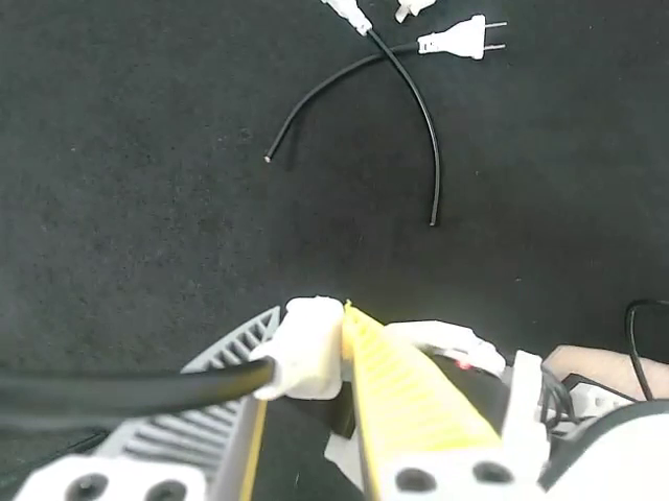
Measured from the camera, the white plug at (310, 348) is 115 millimetres away.
The straight-line distance between the white plug at (310, 348) and the loose two-prong plug at (460, 40) is 259 millimetres.
The direct distance between the point at (568, 222) and the point at (134, 365) works out to 267 millimetres.
As for the loose two-prong plug at (460, 40) and the point at (134, 365), the farther away is the loose two-prong plug at (460, 40).
